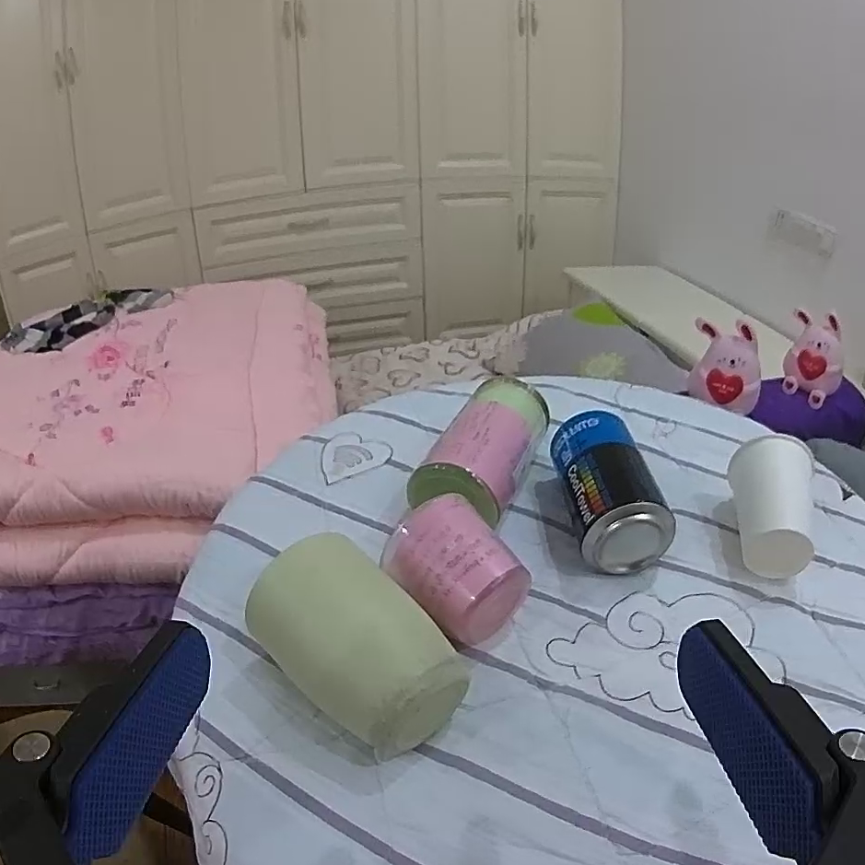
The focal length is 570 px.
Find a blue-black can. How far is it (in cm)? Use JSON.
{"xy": [618, 509], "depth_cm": 33.4}
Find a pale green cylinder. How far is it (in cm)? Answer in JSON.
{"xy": [326, 613], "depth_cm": 25.9}
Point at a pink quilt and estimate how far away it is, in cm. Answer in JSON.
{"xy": [91, 460], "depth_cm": 75.4}
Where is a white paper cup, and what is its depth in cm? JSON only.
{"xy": [772, 473], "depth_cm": 35.1}
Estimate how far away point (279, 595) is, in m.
0.268
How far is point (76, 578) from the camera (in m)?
0.750
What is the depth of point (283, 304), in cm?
133.6
